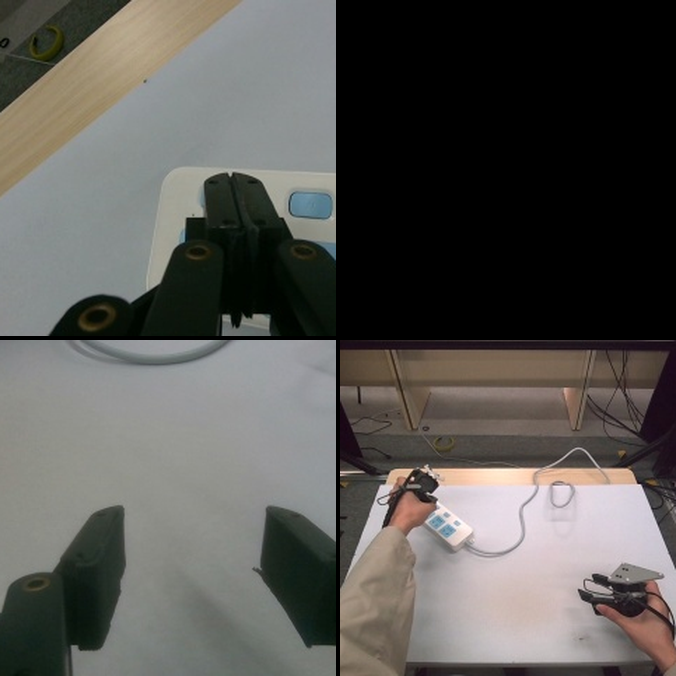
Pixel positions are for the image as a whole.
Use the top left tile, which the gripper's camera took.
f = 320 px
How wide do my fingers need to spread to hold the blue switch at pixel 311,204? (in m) 0.012 meters
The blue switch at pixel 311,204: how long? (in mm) 18 millimeters
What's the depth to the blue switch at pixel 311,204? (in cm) 14.2 centimeters
